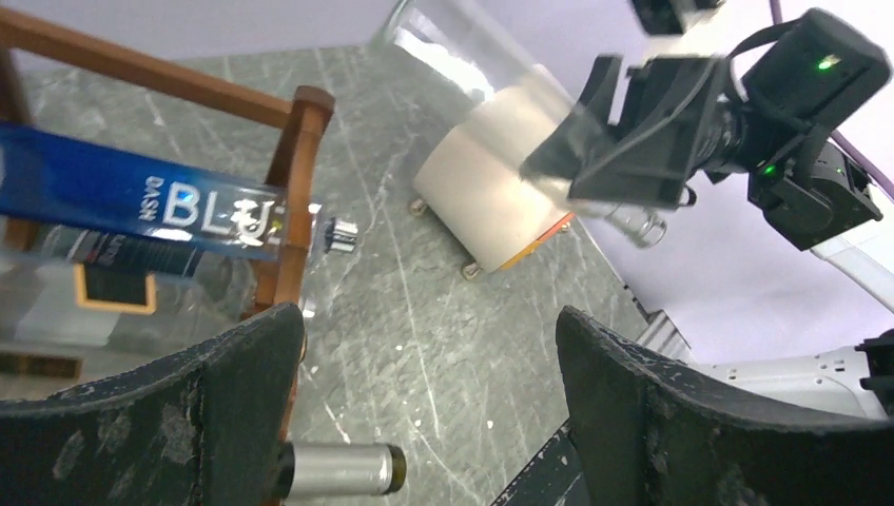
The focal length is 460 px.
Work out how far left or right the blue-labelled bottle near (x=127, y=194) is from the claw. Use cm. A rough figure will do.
22 centimeters to the left
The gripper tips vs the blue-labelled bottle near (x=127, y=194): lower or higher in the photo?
lower
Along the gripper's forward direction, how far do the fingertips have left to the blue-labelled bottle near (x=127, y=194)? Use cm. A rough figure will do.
~15 centimeters
